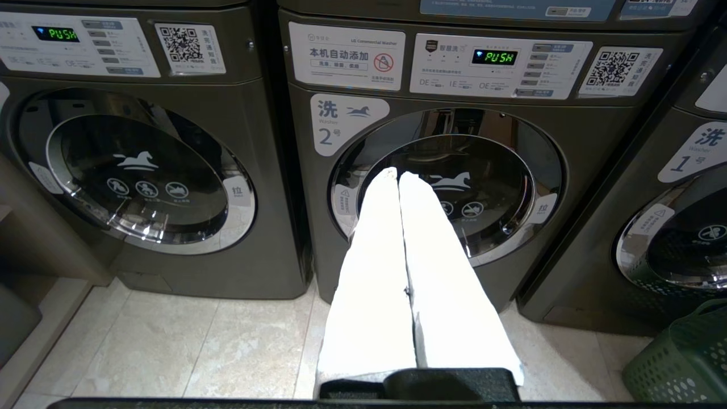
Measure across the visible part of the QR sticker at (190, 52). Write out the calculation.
Real span ≈ 8.4 cm
Opposite edges: (190, 24), (190, 73)
Span in the image = 73 − 24 = 49 px
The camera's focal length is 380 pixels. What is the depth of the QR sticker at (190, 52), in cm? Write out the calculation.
Depth = focal length × real span / span in the image = 380 × 8.4 / 49 = 65.1 cm
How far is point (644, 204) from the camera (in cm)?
81.3
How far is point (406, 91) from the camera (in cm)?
66.0
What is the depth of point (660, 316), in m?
1.127
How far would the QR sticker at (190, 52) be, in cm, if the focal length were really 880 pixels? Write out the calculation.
Depth = focal length × real span / span in the image = 880 × 8.4 / 49 = 150.9 cm
